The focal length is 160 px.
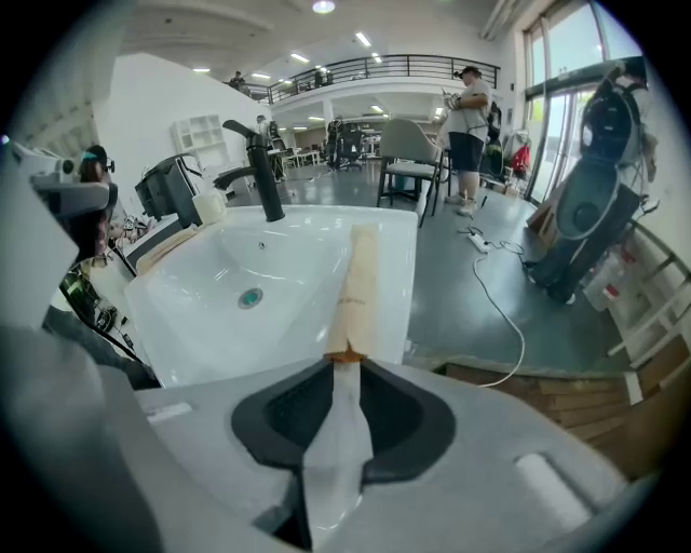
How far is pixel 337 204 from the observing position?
5.911 ft

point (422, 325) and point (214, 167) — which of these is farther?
point (214, 167)

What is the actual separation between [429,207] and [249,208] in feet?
5.87

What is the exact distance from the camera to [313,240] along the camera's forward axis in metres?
0.28

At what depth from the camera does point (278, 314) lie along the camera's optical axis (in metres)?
0.29

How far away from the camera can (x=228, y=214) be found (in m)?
0.42

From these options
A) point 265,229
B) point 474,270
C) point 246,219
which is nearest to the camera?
point 265,229

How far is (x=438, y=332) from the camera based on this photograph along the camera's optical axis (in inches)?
25.37

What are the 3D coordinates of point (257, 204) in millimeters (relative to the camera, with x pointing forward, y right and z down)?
(2200, -1391, -1132)

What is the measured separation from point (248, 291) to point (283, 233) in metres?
0.16

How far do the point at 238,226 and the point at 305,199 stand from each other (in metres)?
2.02

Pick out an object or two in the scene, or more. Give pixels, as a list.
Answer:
- long beige strip (355,274)

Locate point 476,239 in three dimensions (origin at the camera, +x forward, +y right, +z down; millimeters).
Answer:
(1083, 1032, -310)

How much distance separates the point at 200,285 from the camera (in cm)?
31.8

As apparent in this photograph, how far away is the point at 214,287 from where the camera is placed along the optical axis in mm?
331

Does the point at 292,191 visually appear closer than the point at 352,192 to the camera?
No

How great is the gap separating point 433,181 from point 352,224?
3.900 ft

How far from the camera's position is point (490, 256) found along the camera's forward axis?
0.97 meters
